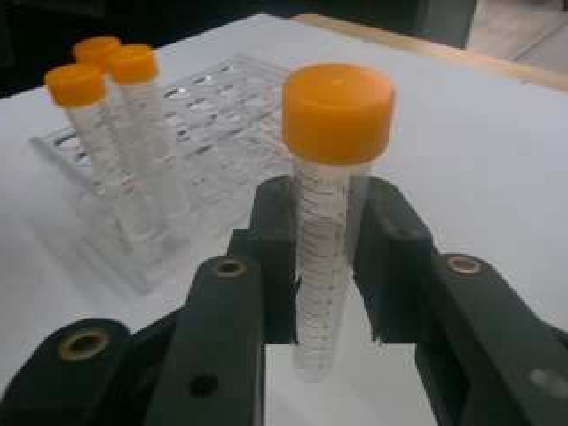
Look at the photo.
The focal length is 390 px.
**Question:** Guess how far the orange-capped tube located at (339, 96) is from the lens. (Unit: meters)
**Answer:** That's 0.060 meters.

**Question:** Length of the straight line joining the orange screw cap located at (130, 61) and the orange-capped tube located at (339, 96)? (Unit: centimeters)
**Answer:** Close to 13.7 centimeters.

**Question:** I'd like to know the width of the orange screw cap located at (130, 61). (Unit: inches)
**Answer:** 0.8 inches, roughly.

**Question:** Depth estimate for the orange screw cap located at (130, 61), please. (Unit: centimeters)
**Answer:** Looks like 16.3 centimeters.

